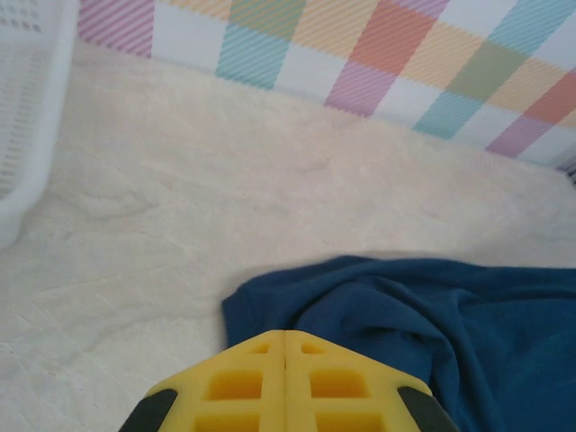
Find the distance between the spot at pixel column 84, row 256 and the camera. Use a full sentence. The spot at pixel column 84, row 256 is at a depth of 0.304 meters.
Tell me how far into the scene the spot at pixel column 80, row 415 sits, measured from the camera. Use a full sentence. The spot at pixel column 80, row 415 has a depth from the camera of 0.245 meters.
Depth check: which is nearer the camera, the spot at pixel column 262, row 329 or the spot at pixel column 480, row 114? Use a full sentence. Between the spot at pixel column 480, row 114 and the spot at pixel column 262, row 329, the nearer to the camera turns out to be the spot at pixel column 262, row 329.
Along the viewing direction, how far away is the spot at pixel column 340, row 49? Use a full sentence. Along the camera's viewing axis, the spot at pixel column 340, row 49 is 0.488 meters out.
Any idea how far the spot at pixel column 480, row 114 is from the spot at pixel column 80, row 415? Use a full sentence. The vector from the spot at pixel column 480, row 114 to the spot at pixel column 80, row 415 has a length of 0.683 meters.
Distance of the spot at pixel column 132, row 31 from the lens? Use a full sentence. In camera coordinates, the spot at pixel column 132, row 31 has a depth of 0.445 meters.
